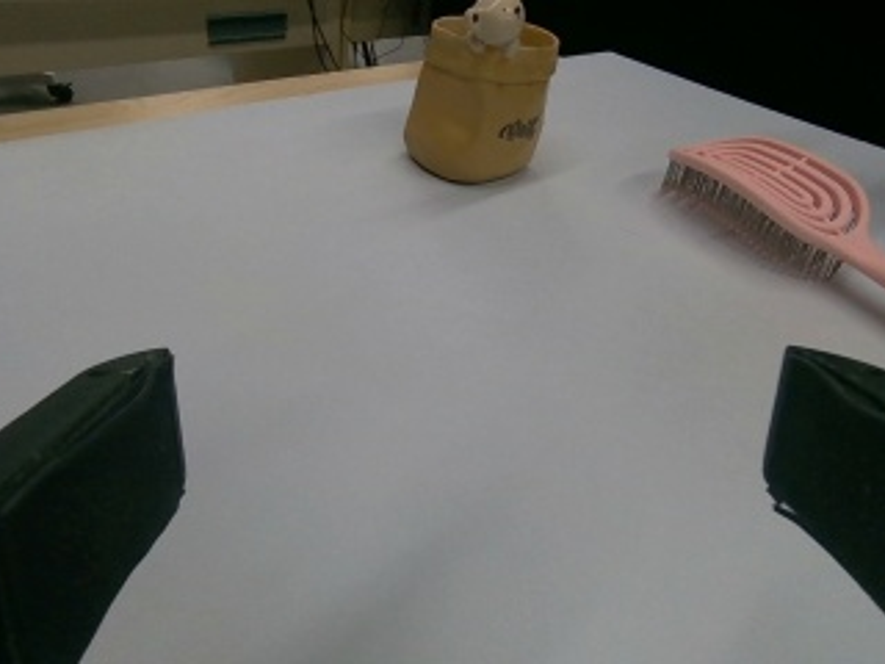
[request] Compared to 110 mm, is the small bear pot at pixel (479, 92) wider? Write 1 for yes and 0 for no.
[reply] 0
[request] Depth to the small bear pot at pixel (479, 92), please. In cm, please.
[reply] Close to 32.5 cm.
